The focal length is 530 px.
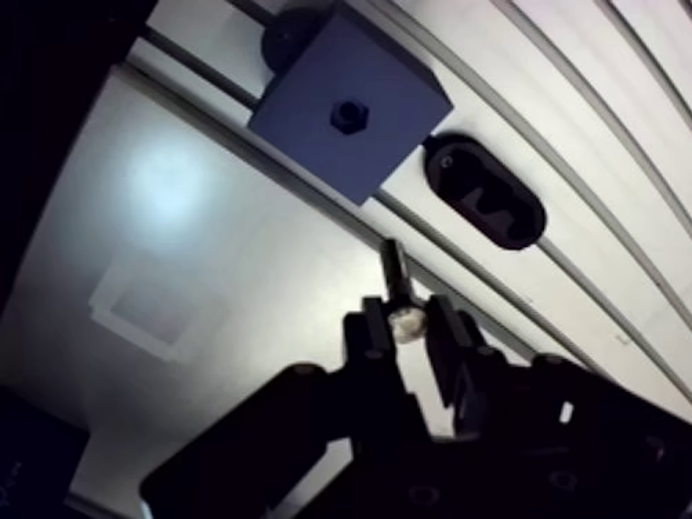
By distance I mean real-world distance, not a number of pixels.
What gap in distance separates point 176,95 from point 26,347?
0.961 feet

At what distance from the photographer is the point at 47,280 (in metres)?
0.39

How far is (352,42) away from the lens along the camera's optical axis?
23.4 cm

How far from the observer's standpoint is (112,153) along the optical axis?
1.067 ft

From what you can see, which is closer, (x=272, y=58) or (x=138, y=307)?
(x=272, y=58)

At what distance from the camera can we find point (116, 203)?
0.35 meters

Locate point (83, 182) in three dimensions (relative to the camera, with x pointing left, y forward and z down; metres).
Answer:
(0.183, 0.336, -0.054)

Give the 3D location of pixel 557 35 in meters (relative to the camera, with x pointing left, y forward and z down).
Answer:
(-0.133, 0.291, -0.139)

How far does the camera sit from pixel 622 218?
36.4cm

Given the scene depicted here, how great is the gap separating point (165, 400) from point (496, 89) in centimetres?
39.1

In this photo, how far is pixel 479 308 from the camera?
41.7 centimetres

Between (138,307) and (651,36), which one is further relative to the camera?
(138,307)

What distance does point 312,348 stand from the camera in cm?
42.9

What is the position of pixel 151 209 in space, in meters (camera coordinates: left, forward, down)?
(0.135, 0.351, -0.035)

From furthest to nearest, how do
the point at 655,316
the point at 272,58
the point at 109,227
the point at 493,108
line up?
the point at 655,316 > the point at 109,227 > the point at 493,108 > the point at 272,58

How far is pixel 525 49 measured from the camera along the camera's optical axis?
0.976ft

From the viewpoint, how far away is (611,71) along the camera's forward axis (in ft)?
0.99

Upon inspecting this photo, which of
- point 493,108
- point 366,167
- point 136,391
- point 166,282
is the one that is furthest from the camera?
point 136,391

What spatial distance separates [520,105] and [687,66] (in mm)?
132

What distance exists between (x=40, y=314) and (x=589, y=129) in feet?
1.51

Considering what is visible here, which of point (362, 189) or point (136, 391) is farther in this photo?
point (136, 391)

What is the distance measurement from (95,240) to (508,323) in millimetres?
333

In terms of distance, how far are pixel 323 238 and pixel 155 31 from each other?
181 mm
